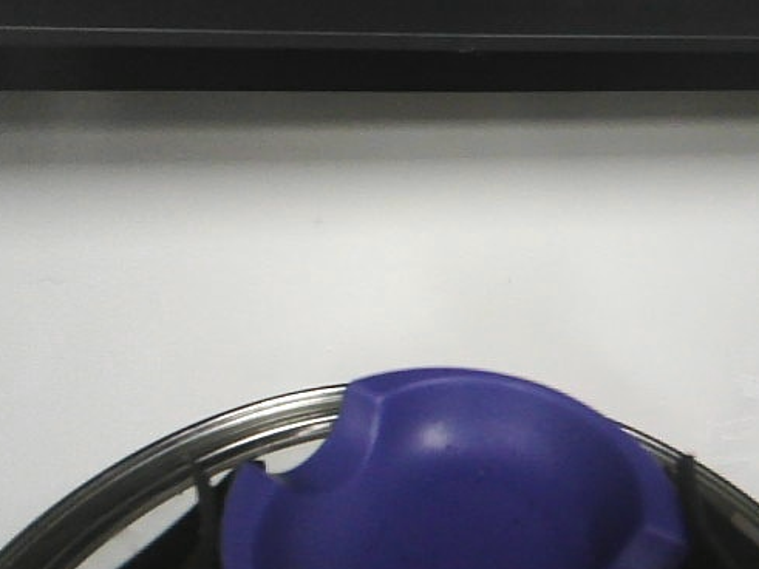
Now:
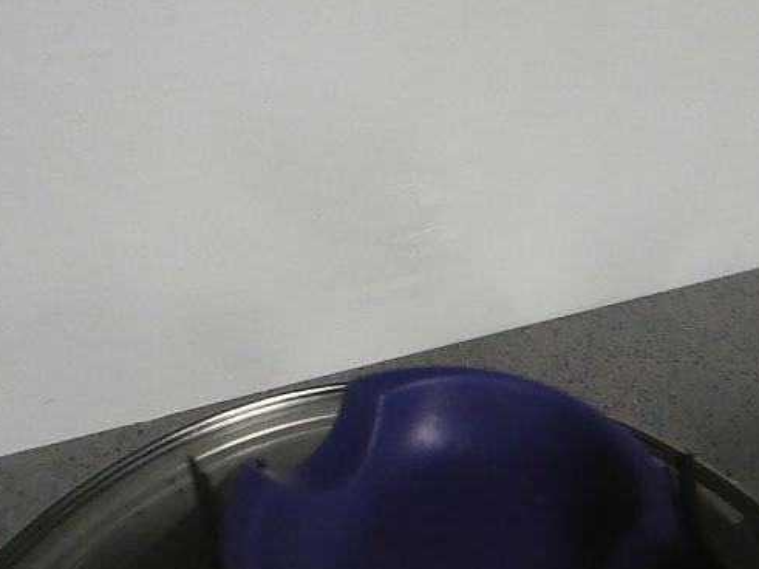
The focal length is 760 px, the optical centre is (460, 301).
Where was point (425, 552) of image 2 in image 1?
moved
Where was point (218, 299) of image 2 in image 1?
hidden
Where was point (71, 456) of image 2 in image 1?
out of view
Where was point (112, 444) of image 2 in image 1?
out of view
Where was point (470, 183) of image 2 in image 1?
out of view
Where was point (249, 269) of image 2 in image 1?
hidden
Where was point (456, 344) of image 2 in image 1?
hidden
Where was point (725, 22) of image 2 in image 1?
out of view
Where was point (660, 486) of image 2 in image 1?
on the gripper
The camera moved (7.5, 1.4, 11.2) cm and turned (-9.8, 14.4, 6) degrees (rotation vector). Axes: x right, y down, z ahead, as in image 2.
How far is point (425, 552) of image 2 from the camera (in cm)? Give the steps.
In image 1: it moved, so can't triangulate
Estimated depth ≈ 11.1 cm
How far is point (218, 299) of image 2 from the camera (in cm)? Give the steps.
In image 1: hidden, so can't triangulate
Estimated depth ≈ 38.3 cm
